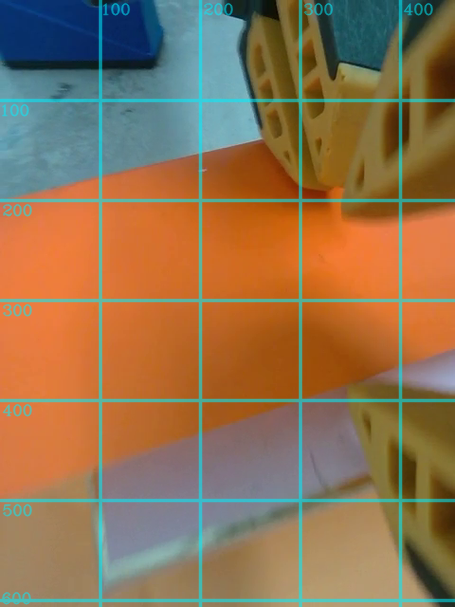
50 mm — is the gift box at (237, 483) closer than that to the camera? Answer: nope
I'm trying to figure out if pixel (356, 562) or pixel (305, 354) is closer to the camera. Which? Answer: Of pixel (356, 562) and pixel (305, 354), the shallower in depth is pixel (305, 354).
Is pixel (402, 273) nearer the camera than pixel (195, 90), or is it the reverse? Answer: Comparing pixel (402, 273) and pixel (195, 90), the smaller distance from the camera belongs to pixel (402, 273).
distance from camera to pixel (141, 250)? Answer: From the lens, pixel (141, 250) is about 135 mm away.
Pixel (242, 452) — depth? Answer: The camera depth at pixel (242, 452) is 103 mm.
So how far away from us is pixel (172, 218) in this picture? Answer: In camera coordinates, pixel (172, 218) has a depth of 145 mm.
